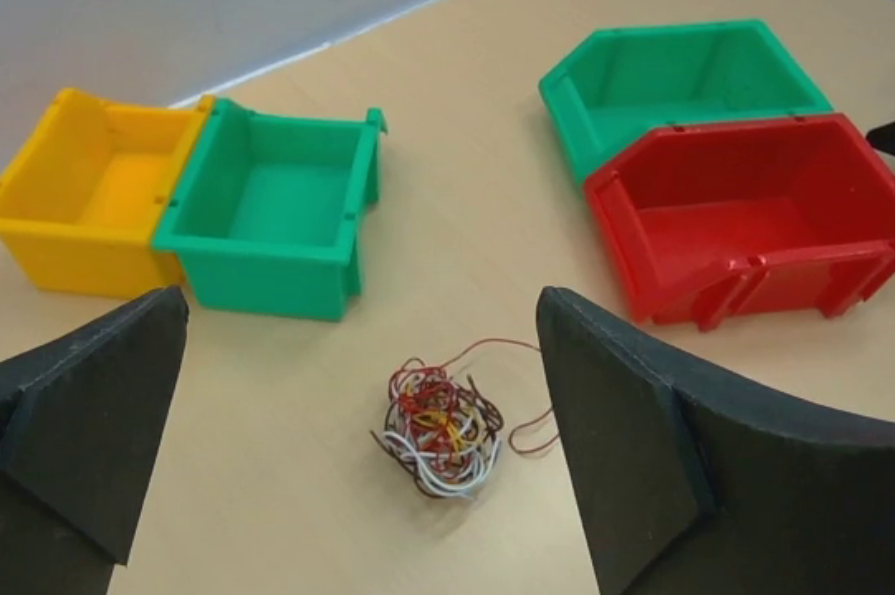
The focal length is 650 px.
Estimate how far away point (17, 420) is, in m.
0.083
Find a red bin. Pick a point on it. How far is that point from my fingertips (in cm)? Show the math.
Where the fingertips would meet: pixel (359, 299), depth ≈ 14.9 cm
Red bin: pixel (753, 215), depth ≈ 48.7 cm
Forward = object depth - fingertip depth = 48.7 - 14.9 = 33.8 cm
Right of the fingertips ≈ 28.5 cm
Down from the fingertips ≈ -2.6 cm
Straight-line distance = sqrt(forward^2 + right^2 + down^2) = sqrt(33.8^2 + 28.5^2 + (-2.6)^2) = 44.3 cm
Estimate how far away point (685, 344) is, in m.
0.421
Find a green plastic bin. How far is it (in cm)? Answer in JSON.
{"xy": [265, 212], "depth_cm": 49.9}
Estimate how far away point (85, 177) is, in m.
0.498
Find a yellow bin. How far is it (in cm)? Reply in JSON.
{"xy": [80, 199], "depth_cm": 49.1}
